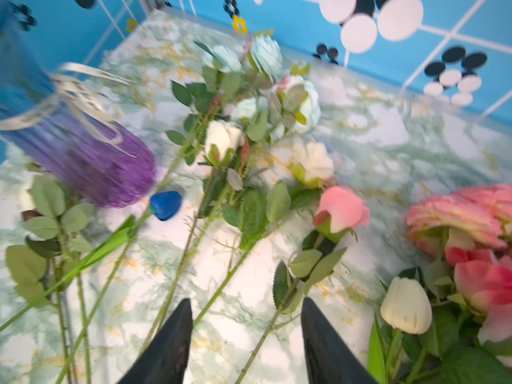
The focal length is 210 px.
> Which of right or left would make the claim 'the small flower seen at [406, 311] isn't on the gripper's ___' the truth, judging by the camera view? Format: JSON
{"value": "left"}
> Measuring sideways from the small flower seen at [406, 311], which edge of the frame, right or left, could a ruler reach in the shortest distance? Format: JSON
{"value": "right"}
